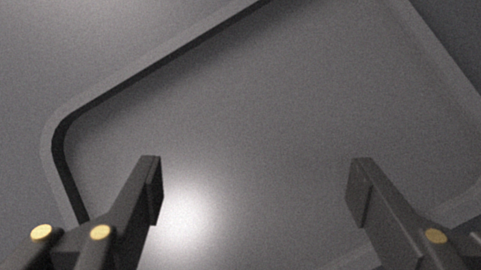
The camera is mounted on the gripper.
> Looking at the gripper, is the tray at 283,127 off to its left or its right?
right
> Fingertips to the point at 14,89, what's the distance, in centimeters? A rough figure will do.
14
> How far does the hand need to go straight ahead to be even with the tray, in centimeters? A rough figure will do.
2
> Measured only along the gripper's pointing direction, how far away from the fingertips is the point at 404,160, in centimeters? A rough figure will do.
1
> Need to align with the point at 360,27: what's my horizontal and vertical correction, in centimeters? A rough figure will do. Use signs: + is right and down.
5, -5
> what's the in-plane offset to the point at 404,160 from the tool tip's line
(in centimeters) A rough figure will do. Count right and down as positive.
6, 0
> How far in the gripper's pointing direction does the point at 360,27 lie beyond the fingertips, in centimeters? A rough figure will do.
4
